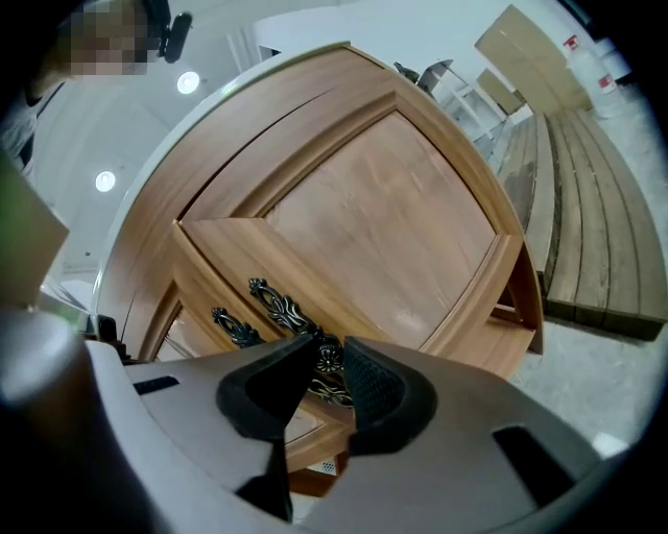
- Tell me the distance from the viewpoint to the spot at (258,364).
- ~2.5 inches.
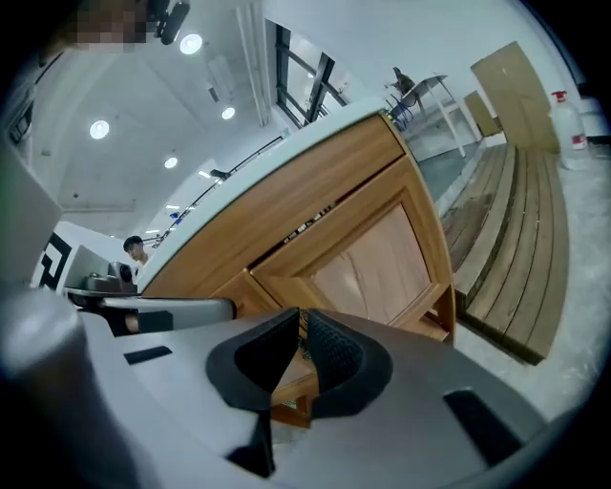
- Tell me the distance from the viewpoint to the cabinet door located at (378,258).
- ~7.6 inches.
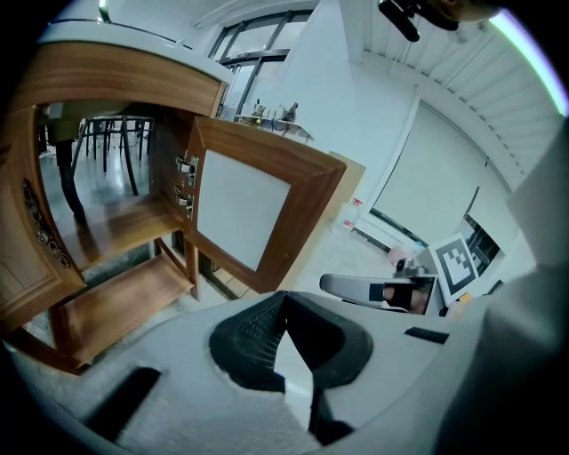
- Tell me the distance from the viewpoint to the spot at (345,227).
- ~64.0 inches.
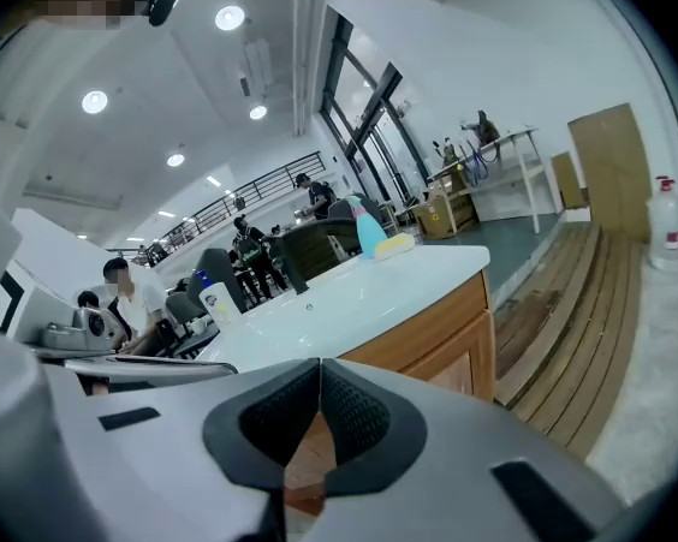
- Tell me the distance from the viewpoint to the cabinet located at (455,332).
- ~9.7 inches.
